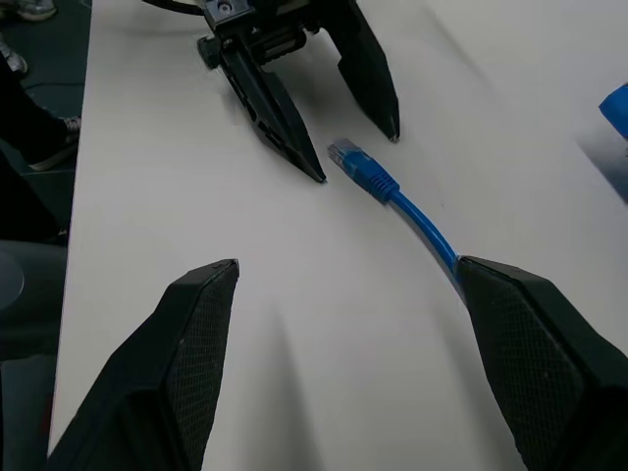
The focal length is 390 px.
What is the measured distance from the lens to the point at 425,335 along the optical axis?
0.16 meters

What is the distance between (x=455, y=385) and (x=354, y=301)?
4.9 cm

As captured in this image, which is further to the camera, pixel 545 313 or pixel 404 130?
pixel 404 130

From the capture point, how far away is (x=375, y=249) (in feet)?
0.58

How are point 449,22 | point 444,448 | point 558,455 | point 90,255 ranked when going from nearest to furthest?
point 558,455 < point 444,448 < point 90,255 < point 449,22

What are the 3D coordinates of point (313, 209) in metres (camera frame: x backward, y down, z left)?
(-0.186, -0.014, -0.001)

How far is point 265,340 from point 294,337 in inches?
0.46

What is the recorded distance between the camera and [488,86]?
8.90 inches

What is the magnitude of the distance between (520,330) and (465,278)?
2.7cm

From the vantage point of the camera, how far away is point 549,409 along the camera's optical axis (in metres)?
0.07

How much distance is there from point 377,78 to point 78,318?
178mm

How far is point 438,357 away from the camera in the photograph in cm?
15.2

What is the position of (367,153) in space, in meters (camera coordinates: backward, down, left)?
(-0.202, -0.045, -0.030)

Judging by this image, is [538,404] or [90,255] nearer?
[538,404]

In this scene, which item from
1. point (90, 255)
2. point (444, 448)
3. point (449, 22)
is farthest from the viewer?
point (449, 22)

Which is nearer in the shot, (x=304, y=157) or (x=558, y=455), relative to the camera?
(x=558, y=455)

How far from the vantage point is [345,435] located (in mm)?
138

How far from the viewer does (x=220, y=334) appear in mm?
85

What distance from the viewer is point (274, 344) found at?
153 millimetres

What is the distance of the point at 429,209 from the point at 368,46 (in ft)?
0.29

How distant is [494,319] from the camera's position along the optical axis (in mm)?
83

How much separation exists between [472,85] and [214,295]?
21.1 centimetres

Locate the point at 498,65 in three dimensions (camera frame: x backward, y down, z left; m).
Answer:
(-0.236, -0.107, -0.115)
